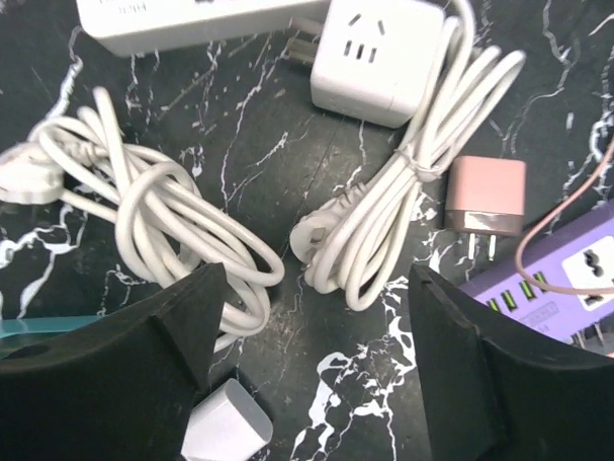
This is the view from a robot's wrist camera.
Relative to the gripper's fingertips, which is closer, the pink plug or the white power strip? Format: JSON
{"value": "pink plug"}
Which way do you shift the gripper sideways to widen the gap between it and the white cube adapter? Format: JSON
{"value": "left"}
